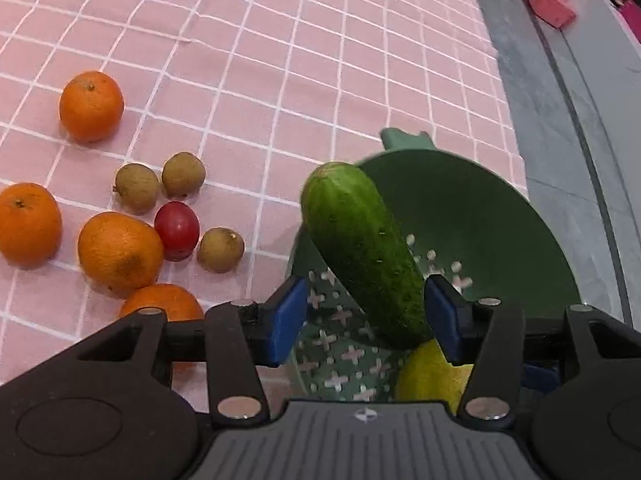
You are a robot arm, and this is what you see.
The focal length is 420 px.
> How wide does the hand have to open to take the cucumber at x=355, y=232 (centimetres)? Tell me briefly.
The cucumber at x=355, y=232: about 3.4 centimeters.
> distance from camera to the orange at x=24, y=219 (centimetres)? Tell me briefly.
15.9 centimeters from the camera.
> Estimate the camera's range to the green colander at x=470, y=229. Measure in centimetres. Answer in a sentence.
The depth is 28.6 centimeters.
